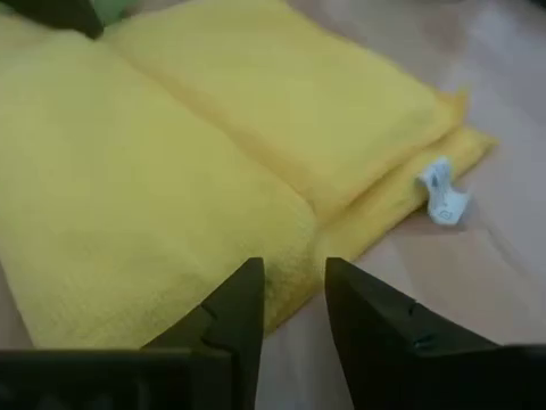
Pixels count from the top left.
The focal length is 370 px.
The distance from the gripper fingertips to the white tag at <444, 195> is what? ~73 millimeters.
